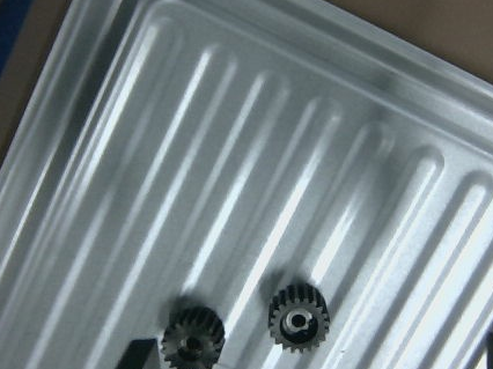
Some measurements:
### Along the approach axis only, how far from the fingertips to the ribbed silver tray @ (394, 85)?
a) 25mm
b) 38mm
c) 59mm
b

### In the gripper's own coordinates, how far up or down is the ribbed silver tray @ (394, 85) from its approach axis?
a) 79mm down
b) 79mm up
b

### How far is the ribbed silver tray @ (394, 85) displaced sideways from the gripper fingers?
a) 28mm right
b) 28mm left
a

